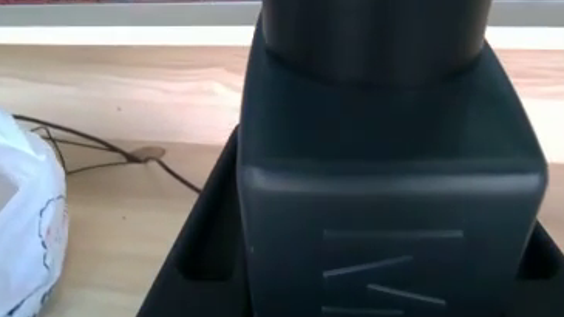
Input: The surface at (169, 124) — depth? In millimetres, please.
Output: 605
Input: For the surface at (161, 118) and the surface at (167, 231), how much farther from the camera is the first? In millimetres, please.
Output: 122
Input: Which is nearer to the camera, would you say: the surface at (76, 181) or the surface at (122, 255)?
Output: surface at (122, 255)
